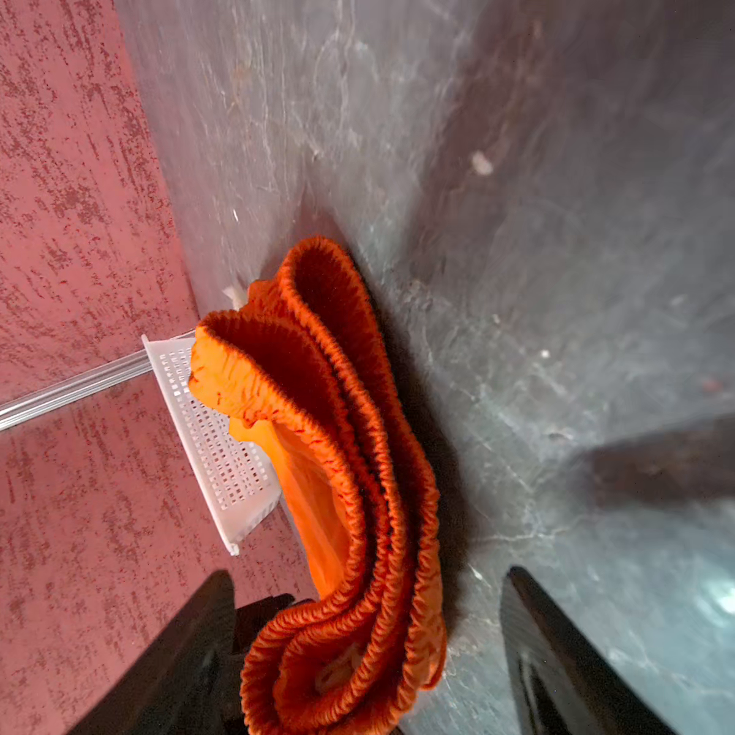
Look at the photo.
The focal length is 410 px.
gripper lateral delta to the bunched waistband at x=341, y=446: 5 mm left.
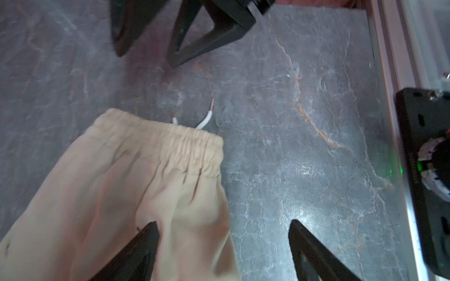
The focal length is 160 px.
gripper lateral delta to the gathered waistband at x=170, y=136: 54 mm left.
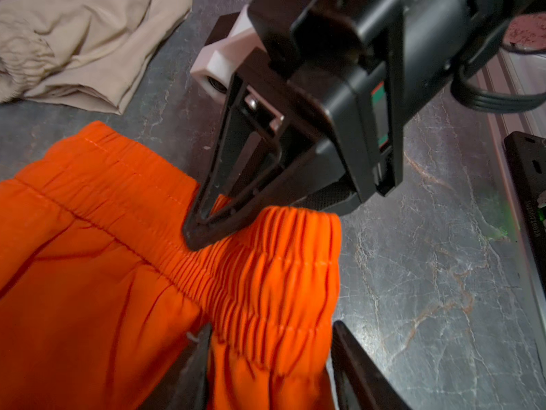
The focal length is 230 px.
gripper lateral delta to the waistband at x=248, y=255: 8 mm left.
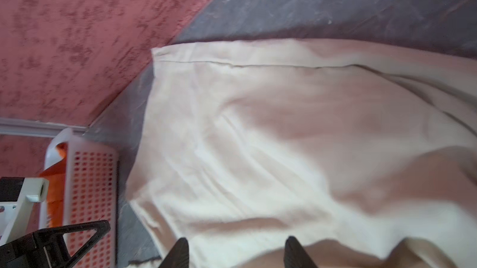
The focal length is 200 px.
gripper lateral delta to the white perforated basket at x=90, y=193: 297 mm left.
